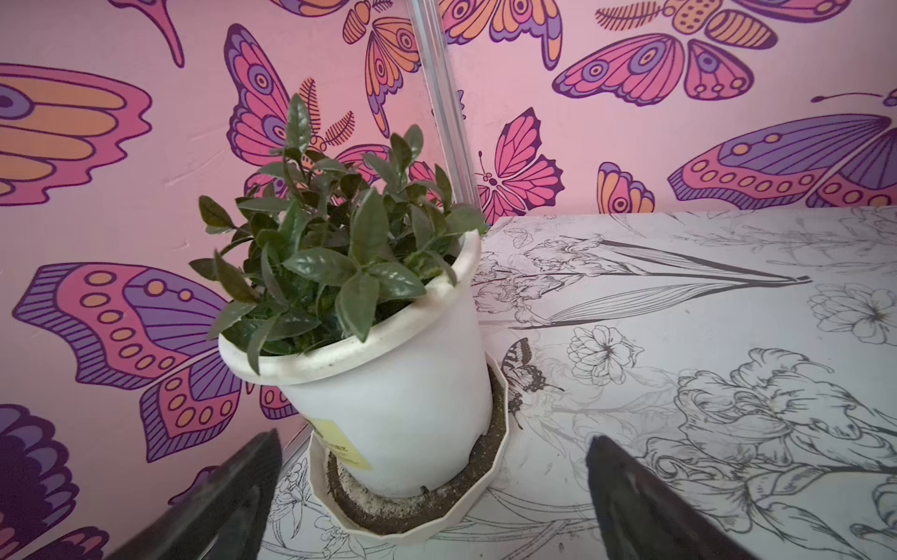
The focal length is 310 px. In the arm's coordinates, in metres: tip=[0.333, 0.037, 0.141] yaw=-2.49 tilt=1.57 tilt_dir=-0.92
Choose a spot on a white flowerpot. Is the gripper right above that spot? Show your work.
White flowerpot: at (403, 402)
Going straight down, the gripper lands: below the picture
Gap right in the picture ≈ -0.026 m
Gap up in the picture ≈ 0.056 m
Picture right, in the arm's axes = (cos(yaw), sin(yaw)) = (cos(-2.49), sin(-2.49)) = (-0.795, -0.606)
Picture up, in the arm's axes = (-sin(yaw), cos(yaw)) = (0.606, -0.795)
Move = gap right × picture right + gap up × picture up = -0.026 × (-0.795, -0.606) + 0.056 × (0.606, -0.795) = (0.055, -0.029) m
Target = tip + move = (0.333, 0.037) + (0.055, -0.029) = (0.388, 0.008) m
Length of the move = √(0.055² + (-0.029)²) = 0.062 m
Lined up (within 0.02 m)? 0.062 ≥ 0.02, so no
